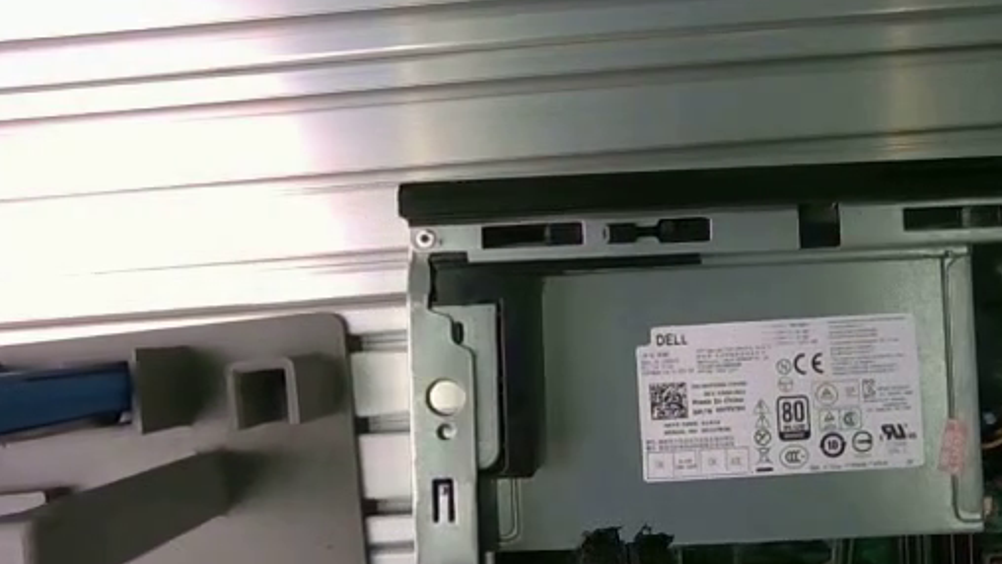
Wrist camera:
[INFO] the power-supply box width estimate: 7.6 centimeters
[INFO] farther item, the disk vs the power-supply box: the disk
